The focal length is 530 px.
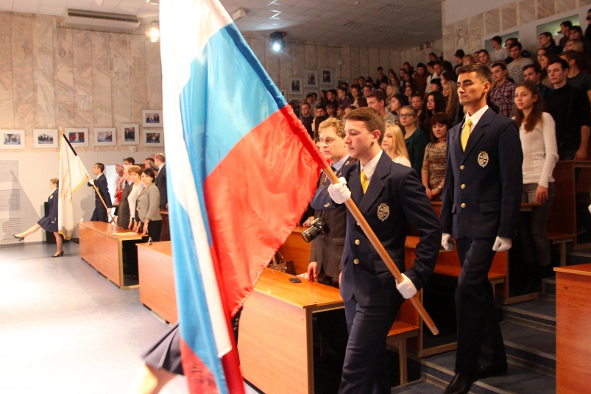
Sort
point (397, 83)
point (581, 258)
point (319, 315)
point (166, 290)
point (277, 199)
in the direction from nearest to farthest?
point (277, 199) < point (319, 315) < point (581, 258) < point (166, 290) < point (397, 83)

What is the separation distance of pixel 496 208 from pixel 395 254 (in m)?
0.79

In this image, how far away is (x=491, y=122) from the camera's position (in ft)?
10.0

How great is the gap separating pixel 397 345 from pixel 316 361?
57 cm

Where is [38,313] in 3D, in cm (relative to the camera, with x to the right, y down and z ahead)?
(-302, 136, 642)

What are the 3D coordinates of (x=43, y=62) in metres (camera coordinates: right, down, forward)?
(-6.33, -3.37, 13.54)

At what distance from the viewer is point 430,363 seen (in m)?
3.63

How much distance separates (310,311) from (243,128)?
1439mm

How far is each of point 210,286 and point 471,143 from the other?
6.35 feet

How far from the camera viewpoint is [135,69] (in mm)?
14571

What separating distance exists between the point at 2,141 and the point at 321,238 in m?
12.3

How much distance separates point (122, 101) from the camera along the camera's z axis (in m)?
14.5

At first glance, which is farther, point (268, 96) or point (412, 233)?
point (412, 233)

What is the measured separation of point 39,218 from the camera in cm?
1392

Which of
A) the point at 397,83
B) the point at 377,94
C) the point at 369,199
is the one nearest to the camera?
the point at 369,199

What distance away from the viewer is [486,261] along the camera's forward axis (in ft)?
9.82

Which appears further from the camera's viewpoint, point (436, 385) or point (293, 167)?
point (436, 385)

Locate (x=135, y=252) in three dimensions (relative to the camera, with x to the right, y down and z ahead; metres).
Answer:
(-2.41, 0.84, 8.18)

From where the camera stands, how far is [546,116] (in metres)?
4.32

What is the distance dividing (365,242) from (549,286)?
2.50 m

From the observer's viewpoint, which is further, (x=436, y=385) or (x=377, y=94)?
(x=377, y=94)

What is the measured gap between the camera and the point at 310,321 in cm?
313

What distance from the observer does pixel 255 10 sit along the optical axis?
13.2m
